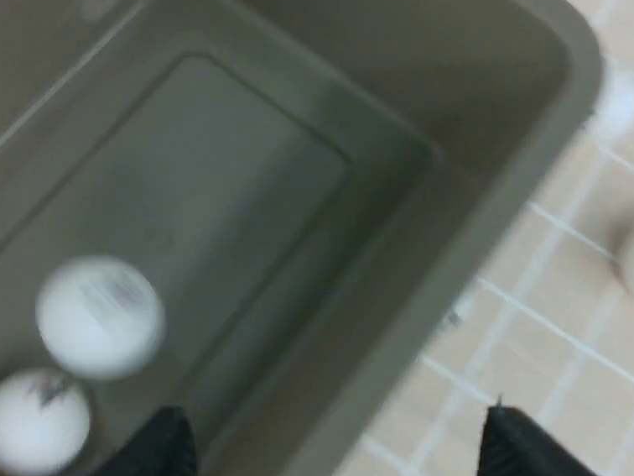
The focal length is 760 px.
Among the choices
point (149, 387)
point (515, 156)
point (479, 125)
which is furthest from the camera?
point (479, 125)

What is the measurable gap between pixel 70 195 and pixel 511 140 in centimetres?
19.3

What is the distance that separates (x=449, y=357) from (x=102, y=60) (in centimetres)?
21.3

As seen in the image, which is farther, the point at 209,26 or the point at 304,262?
the point at 209,26

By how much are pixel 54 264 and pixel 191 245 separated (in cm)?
5.9

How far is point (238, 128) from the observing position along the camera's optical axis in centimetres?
36.1

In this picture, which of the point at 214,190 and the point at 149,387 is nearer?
the point at 149,387

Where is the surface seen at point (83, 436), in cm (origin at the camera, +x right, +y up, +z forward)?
(-9.1, -7.8, 29.4)

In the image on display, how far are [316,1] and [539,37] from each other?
0.107 metres

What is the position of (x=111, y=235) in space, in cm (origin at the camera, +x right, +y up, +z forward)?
(-9.1, 0.1, 33.8)

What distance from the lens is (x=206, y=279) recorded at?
33.8 cm

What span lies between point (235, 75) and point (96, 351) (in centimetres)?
15.8

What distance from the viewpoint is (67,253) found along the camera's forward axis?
333 mm

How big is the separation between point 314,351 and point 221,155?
10.2 centimetres

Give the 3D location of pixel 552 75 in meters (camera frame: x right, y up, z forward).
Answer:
(0.092, 0.063, 0.301)

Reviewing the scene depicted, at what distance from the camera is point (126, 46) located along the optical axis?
36.5 centimetres

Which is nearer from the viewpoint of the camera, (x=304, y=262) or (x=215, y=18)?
(x=304, y=262)

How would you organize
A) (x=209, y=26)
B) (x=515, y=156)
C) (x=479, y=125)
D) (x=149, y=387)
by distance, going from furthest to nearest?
(x=209, y=26), (x=479, y=125), (x=149, y=387), (x=515, y=156)

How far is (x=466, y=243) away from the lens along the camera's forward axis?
264mm

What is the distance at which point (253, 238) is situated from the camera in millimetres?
347

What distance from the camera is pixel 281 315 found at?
33.9 cm

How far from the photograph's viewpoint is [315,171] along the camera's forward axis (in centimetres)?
36.1

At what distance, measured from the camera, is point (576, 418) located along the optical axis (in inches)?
13.66
